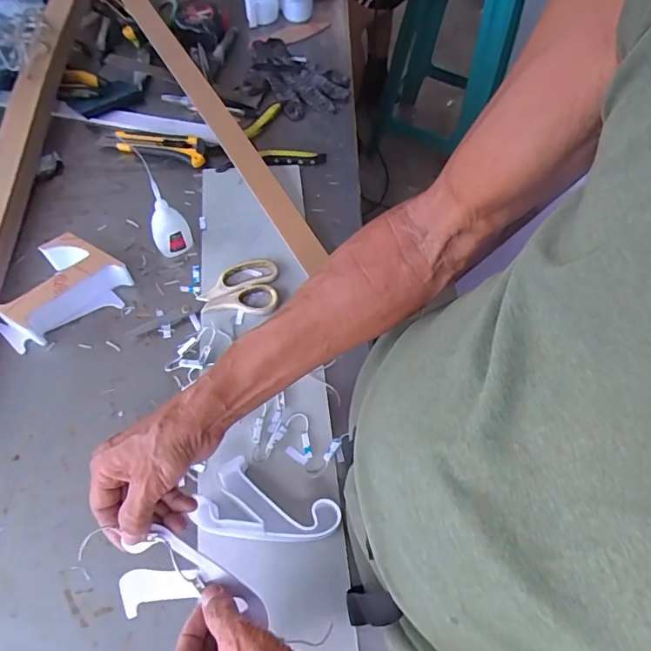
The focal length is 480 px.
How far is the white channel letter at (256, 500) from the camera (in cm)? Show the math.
Edge pixels: (217, 473), (335, 531)
True size ~ 12.5 cm
Size in pixels = sqrt((335 - 217)**2 + (531 - 473)**2) = 131 px
Depth = focal length * true size / size in pixels = 480 * 12.5 / 131 = 45.8 cm
